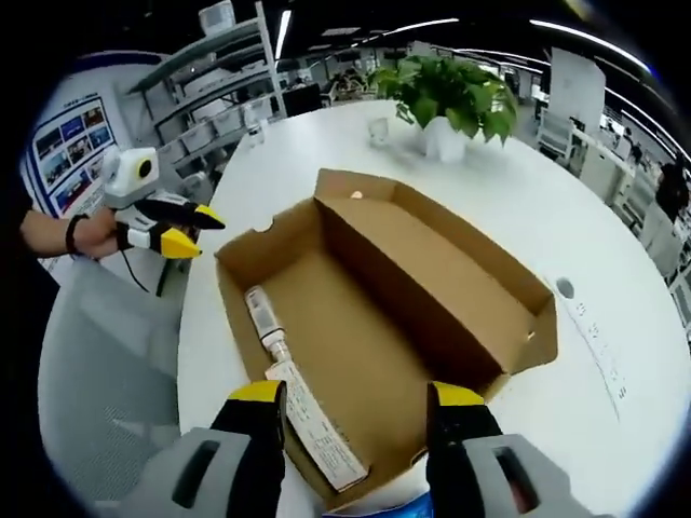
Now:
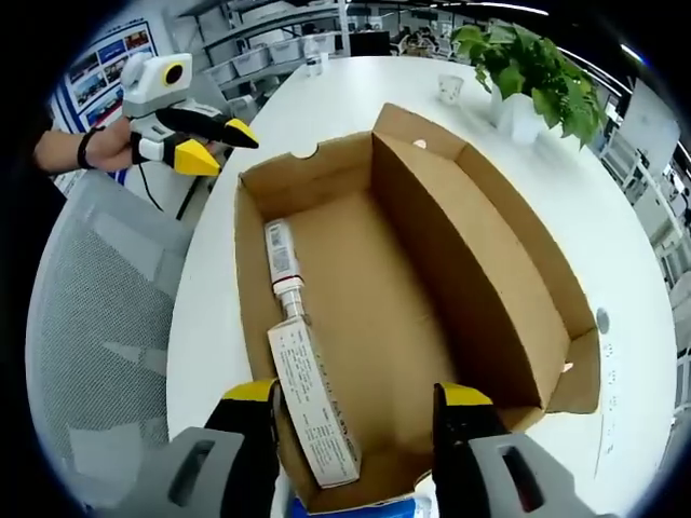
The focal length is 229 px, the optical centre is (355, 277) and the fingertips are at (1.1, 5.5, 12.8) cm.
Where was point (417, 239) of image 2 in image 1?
[370, 277]
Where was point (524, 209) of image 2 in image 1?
[457, 223]
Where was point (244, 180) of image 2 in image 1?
[220, 258]
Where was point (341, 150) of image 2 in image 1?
[293, 218]
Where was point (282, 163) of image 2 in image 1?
[247, 239]
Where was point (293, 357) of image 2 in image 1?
[289, 387]
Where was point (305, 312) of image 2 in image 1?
[291, 355]
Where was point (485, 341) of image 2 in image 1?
[445, 341]
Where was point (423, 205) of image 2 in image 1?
[366, 248]
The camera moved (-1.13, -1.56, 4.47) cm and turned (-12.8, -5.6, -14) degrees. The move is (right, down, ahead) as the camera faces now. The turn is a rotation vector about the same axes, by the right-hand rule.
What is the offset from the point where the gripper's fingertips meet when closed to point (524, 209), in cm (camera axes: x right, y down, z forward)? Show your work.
In image 1: (457, 223)
Lens distortion: too large to triangulate
Depth by eye ~ 21.2 cm
Right of the camera ~ 20.3 cm
Down from the camera ~ -8.2 cm
From the fingertips = (right, down, depth) - fingertips = (20.3, -8.2, 21.2) - (1.1, 5.5, 12.8) = (19.2, -13.7, 8.4) cm
Between the fingers? no
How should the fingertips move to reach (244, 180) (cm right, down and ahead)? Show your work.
In image 1: (220, 258)
Lens distortion: too large to triangulate
Depth by eye ~ 20.4 cm
Right of the camera ~ -11.7 cm
Down from the camera ~ -10.2 cm
From the fingertips = (right, down, depth) - fingertips = (-11.7, -10.2, 20.4) - (1.1, 5.5, 12.8) = (-12.8, -15.7, 7.6) cm
Between the fingers? no
